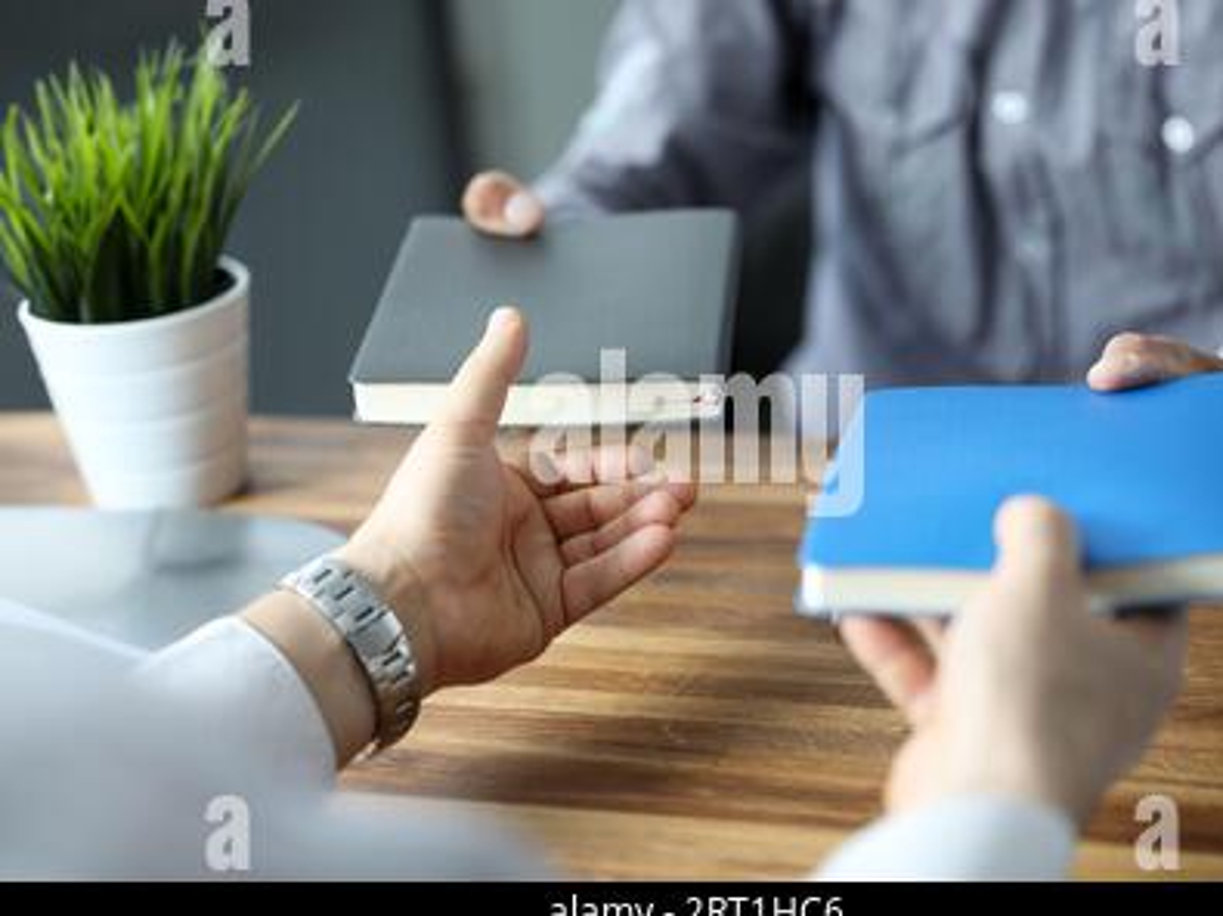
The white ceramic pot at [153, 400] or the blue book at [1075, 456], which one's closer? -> The blue book.
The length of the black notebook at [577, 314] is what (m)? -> 0.17 m.
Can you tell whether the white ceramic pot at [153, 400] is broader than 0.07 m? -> Yes.
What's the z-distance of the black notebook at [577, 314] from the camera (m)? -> 1.44 m.
